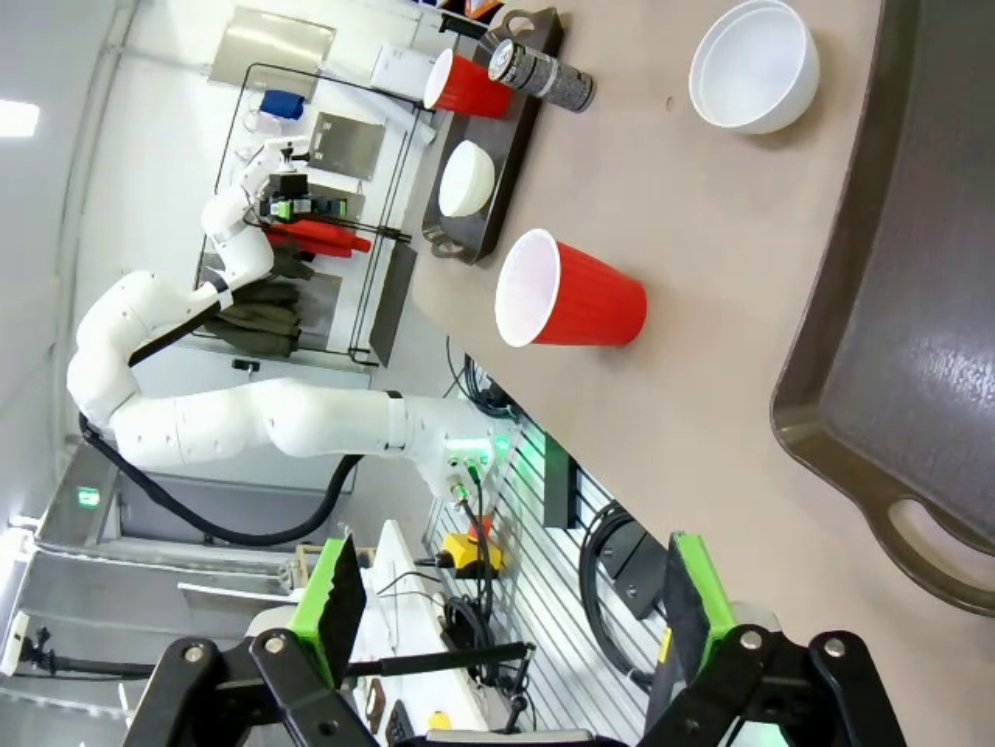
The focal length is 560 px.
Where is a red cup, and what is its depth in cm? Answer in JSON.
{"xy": [562, 296], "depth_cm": 41.8}
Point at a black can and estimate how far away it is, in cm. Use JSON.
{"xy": [520, 66], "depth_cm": 53.8}
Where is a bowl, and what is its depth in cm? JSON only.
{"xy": [754, 69], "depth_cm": 37.2}
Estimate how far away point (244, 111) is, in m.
3.127
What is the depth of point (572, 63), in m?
0.642
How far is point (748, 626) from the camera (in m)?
0.092
